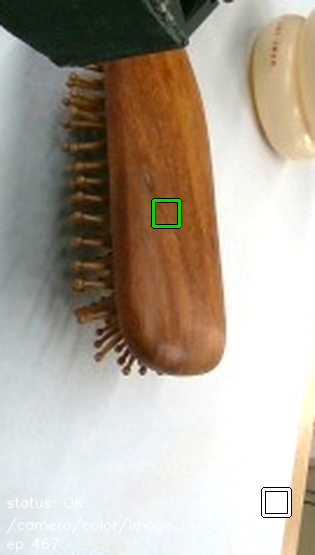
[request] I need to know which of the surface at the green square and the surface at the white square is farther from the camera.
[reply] That would be the surface at the white square.
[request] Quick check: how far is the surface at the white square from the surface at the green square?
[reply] About 283 mm, straight-line.
